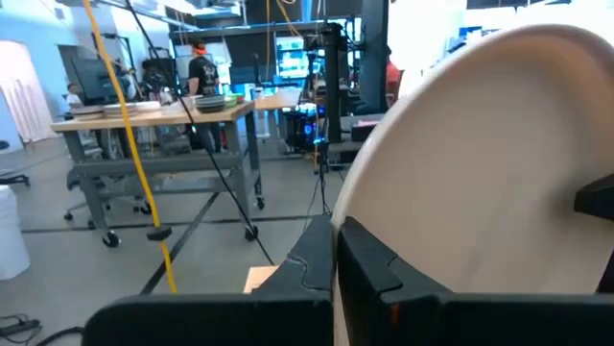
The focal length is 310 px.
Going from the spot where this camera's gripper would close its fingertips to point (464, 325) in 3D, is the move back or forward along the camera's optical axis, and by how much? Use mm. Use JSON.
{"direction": "back", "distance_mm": 72}

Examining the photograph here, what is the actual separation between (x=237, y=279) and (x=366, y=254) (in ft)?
6.65

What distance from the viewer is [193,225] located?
2590 millimetres

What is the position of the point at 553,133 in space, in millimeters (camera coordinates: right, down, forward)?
(117, -21, 148)

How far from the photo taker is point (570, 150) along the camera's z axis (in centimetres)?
15.5

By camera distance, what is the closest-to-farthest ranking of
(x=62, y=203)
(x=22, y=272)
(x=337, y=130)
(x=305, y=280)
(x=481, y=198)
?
(x=305, y=280) < (x=481, y=198) < (x=337, y=130) < (x=22, y=272) < (x=62, y=203)

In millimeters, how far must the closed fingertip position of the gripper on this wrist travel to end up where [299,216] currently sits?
2543

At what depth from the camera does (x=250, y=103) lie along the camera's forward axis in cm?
236.8

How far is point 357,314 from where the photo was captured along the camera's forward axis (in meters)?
0.08

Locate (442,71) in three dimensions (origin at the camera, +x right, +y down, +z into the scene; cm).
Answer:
(4.8, -3.7, 11.1)

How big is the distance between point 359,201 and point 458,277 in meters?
0.08

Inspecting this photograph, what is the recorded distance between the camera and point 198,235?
97.33 inches

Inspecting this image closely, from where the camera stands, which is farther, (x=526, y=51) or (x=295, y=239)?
(x=295, y=239)

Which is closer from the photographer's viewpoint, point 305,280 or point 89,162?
point 305,280

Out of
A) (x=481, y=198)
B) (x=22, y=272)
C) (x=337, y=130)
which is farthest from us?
(x=22, y=272)

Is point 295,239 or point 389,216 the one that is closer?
point 389,216

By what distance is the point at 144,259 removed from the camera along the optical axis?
2208 mm

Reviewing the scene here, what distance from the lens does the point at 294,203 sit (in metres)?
2.88

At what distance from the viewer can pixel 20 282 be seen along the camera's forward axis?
2.04 metres

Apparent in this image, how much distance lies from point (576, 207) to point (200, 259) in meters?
2.27

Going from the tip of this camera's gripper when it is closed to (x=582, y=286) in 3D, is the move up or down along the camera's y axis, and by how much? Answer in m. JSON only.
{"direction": "down", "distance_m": 0.043}

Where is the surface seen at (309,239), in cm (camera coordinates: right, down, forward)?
(0.0, 1.7, 8.3)

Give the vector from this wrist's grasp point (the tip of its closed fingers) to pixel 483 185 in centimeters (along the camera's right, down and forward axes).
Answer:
(7.3, -1.4, 3.8)

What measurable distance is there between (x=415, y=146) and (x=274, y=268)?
0.73 meters

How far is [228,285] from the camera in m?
1.89

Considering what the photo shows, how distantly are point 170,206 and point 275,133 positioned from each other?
6.039 ft

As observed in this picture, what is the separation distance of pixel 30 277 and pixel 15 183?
8.380ft
